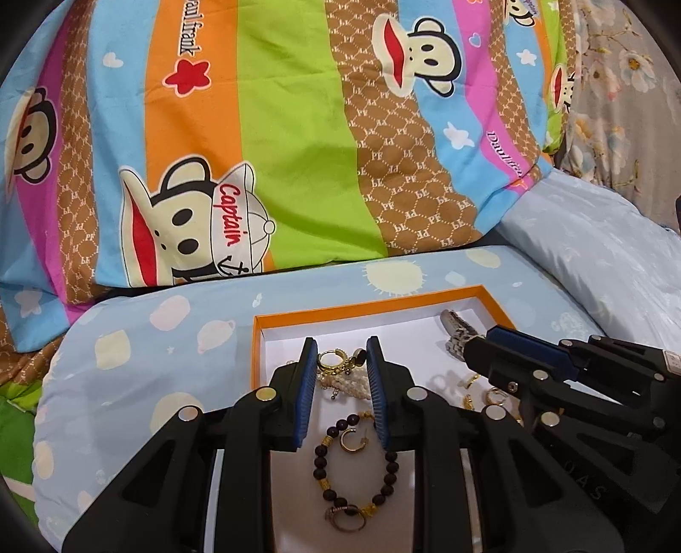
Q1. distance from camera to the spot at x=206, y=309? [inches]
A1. Measured from the camera, the spot at x=206, y=309 is 9.1 inches away.

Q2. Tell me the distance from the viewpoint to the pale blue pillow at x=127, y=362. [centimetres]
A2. The camera is separated from the pale blue pillow at x=127, y=362 by 17.3 centimetres.

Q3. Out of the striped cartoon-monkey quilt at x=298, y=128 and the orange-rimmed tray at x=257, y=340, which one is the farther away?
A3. In terms of distance to the camera, between the striped cartoon-monkey quilt at x=298, y=128 and the orange-rimmed tray at x=257, y=340 the larger belongs to the striped cartoon-monkey quilt.

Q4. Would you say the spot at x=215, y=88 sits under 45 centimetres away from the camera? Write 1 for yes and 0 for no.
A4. 1

